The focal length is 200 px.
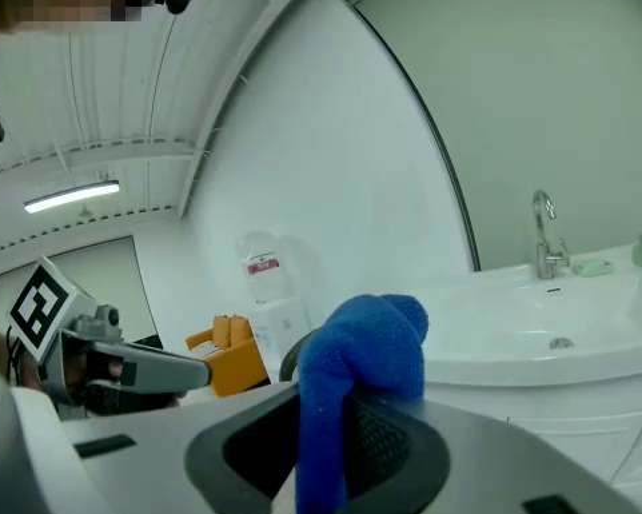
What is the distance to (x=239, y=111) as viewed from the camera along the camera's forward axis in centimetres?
165.7

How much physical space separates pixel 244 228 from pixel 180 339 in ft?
10.04

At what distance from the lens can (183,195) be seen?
3.12 meters

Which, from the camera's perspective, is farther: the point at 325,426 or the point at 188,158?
the point at 188,158

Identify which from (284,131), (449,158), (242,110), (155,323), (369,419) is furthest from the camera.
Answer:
(155,323)

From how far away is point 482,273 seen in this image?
0.61 m

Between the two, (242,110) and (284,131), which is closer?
(284,131)

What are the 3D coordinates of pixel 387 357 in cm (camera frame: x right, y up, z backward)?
(3.1, -4.6, -8.3)

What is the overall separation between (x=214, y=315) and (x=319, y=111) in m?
3.67

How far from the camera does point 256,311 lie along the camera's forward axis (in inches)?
48.97

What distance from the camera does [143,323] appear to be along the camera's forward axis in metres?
3.00

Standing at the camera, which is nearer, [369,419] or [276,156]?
[369,419]

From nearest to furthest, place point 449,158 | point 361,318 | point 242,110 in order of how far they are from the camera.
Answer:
1. point 361,318
2. point 449,158
3. point 242,110

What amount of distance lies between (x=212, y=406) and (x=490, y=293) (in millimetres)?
687

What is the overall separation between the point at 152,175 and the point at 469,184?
377.5 centimetres

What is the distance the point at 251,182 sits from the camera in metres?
1.65

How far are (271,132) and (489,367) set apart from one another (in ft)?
5.52

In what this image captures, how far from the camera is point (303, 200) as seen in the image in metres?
1.24

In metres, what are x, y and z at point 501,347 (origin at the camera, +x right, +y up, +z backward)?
(0.297, -0.140, -0.243)

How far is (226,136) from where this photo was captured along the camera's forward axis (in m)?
1.92

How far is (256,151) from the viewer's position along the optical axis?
5.022 feet

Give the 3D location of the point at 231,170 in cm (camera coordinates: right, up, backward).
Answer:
(-89.5, 89.4, -190.0)

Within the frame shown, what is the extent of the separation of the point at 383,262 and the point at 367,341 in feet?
2.87
